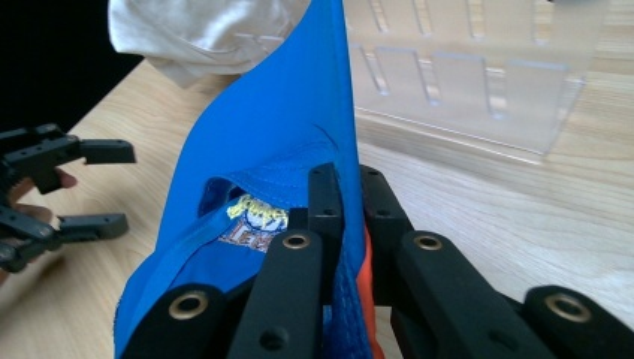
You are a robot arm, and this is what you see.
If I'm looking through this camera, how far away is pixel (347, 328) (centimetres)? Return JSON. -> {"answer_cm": 7}
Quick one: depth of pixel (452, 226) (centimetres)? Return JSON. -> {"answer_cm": 19}
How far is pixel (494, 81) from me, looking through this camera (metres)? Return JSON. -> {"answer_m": 0.16}
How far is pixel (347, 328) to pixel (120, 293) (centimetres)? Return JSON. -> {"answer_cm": 26}
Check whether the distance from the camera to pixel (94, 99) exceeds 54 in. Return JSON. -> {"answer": false}
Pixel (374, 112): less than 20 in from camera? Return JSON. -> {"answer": true}
